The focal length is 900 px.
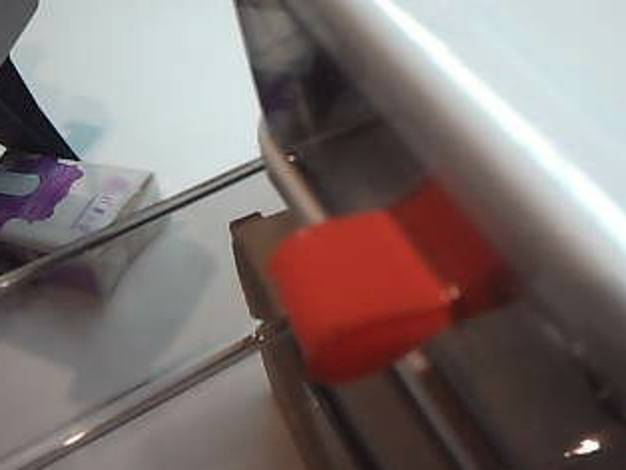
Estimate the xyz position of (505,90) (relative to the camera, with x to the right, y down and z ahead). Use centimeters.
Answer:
(1.7, -1.2, 7.7)

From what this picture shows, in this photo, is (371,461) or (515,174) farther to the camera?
(371,461)

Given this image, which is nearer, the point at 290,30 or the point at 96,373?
the point at 290,30

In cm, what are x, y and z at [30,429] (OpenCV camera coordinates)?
(-10.3, 7.1, 35.5)

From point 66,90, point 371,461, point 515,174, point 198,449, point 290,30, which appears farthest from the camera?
point 66,90

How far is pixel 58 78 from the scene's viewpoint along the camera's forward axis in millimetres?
503

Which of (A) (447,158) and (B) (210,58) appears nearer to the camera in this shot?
(A) (447,158)

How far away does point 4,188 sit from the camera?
0.40m

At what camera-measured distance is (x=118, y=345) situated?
37.6 cm

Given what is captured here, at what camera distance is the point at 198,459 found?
337 mm

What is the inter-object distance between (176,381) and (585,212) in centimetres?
30.7

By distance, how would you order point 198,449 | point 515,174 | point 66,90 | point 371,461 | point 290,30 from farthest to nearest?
point 66,90 > point 198,449 > point 371,461 > point 290,30 > point 515,174

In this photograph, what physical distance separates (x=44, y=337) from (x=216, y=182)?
4.01 inches

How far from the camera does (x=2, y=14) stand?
0.31 metres

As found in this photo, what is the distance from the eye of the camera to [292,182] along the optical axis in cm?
14.2

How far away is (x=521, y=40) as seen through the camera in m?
0.08

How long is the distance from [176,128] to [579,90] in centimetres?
40.1

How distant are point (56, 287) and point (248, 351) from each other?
0.304 ft

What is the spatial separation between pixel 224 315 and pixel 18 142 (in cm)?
12.0

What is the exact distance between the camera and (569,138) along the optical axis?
7.2cm

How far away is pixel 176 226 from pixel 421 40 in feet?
1.12

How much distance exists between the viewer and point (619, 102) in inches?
2.92

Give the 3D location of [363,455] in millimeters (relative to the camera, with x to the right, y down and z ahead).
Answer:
(9, 39, 166)
